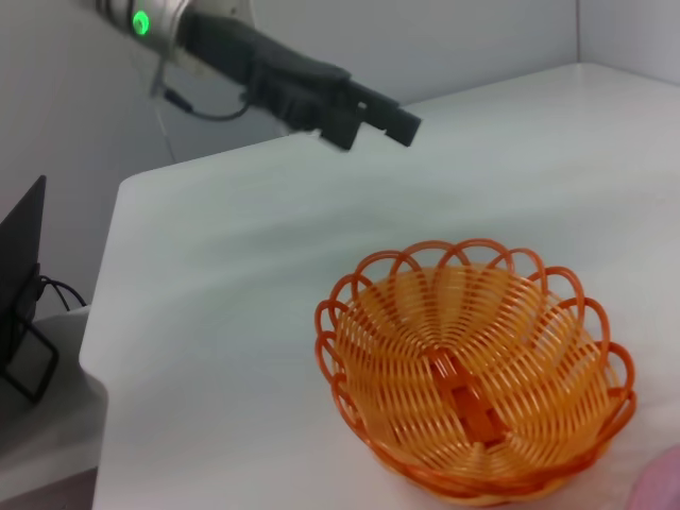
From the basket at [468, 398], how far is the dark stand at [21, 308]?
719 millimeters
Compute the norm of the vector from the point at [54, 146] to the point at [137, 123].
150 millimeters
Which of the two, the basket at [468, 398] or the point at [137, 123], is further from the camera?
the point at [137, 123]
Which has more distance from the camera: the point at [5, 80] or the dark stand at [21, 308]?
the point at [5, 80]
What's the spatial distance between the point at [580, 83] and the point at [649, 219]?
366 millimeters
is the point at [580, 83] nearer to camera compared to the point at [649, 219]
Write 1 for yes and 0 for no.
0
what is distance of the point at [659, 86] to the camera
683 millimeters
